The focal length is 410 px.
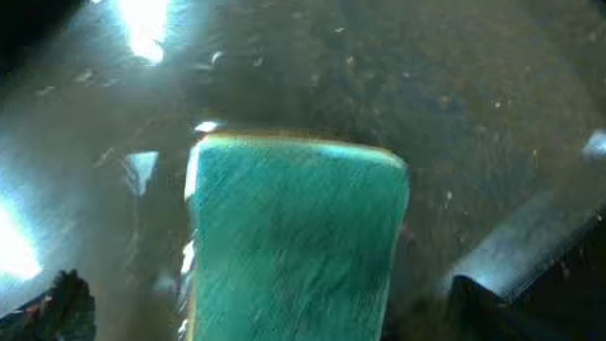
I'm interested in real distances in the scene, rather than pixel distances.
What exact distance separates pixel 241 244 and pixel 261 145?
26 mm

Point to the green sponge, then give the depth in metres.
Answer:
[294, 256], 0.107 metres

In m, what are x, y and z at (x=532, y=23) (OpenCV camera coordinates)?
(0.073, -0.047, 0.136)

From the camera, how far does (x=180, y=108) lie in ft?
0.404

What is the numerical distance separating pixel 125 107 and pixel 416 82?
0.299ft

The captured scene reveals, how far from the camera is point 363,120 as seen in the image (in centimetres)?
13.3

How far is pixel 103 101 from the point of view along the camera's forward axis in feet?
0.391

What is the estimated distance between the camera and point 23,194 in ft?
0.394

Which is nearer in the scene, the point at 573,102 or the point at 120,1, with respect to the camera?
the point at 120,1

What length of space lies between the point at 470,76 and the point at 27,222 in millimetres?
147

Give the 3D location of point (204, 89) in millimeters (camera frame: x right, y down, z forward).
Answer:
(-30, -25, 123)

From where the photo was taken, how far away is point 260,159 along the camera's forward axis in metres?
0.101

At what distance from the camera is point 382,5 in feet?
0.418

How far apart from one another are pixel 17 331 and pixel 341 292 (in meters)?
0.072

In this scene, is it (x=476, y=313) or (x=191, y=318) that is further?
(x=191, y=318)

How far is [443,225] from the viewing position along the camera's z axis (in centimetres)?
14.4

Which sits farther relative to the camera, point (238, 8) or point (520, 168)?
point (520, 168)

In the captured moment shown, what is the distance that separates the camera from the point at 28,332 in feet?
0.226
